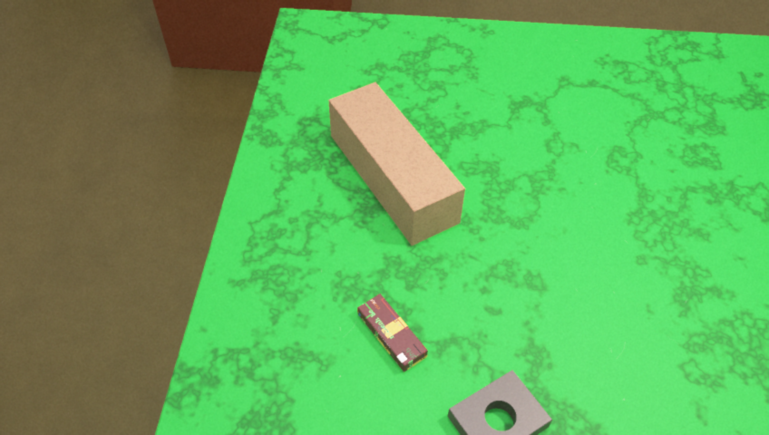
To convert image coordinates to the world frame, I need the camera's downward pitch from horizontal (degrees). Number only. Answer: 52
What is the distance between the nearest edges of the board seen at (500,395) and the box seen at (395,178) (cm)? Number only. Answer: 17.0
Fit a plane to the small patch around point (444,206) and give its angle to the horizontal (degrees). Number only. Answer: 90
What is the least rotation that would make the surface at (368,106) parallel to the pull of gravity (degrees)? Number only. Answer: 90
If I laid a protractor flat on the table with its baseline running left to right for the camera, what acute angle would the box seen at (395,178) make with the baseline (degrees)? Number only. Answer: 60
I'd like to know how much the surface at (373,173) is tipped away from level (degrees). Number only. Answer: 90
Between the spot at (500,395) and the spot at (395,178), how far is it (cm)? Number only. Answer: 23.6
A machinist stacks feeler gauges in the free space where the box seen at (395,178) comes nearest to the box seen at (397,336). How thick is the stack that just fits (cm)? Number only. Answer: 7.3
